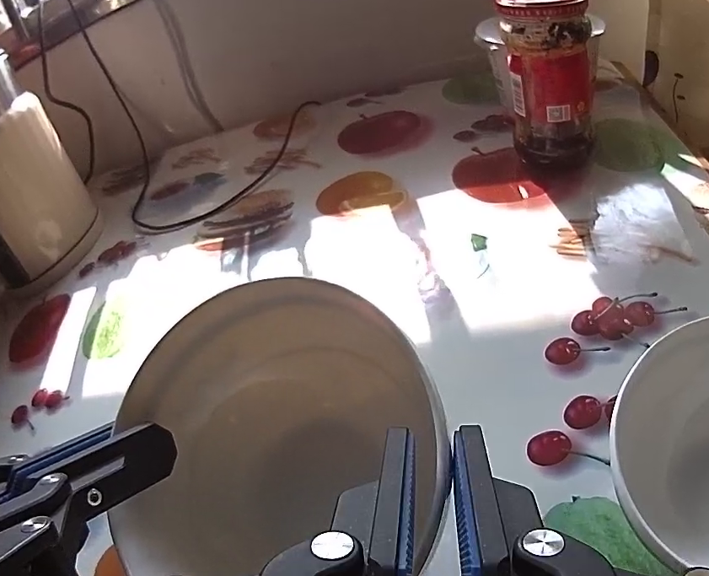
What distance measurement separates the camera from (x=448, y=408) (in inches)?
9.86

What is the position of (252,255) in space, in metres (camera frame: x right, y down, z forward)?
(-0.079, -0.025, 0.395)

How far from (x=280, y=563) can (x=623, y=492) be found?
0.390 ft

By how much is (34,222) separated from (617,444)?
0.52m

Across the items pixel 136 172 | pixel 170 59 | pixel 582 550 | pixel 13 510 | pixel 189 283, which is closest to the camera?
pixel 582 550

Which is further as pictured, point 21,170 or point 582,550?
point 21,170

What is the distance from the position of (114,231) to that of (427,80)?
1.259 feet

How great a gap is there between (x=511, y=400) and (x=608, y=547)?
89 millimetres

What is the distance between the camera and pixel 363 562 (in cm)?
7.7

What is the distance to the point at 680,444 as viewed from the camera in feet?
0.57

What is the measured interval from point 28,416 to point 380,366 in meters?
0.34

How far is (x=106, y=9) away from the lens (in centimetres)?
51.8

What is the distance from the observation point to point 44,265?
0.47m

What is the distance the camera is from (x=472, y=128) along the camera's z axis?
449 mm

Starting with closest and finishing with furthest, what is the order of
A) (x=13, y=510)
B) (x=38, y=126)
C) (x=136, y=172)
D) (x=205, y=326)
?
(x=13, y=510)
(x=205, y=326)
(x=38, y=126)
(x=136, y=172)

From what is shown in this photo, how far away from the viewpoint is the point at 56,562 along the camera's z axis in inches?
3.42

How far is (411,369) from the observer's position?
0.441 ft

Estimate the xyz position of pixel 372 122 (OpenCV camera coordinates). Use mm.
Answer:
(15, -168, 509)

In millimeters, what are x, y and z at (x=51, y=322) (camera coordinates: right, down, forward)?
(-286, 29, 424)

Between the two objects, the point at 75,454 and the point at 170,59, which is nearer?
the point at 75,454

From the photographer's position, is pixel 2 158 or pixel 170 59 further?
pixel 170 59

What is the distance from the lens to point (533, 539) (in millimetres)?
74
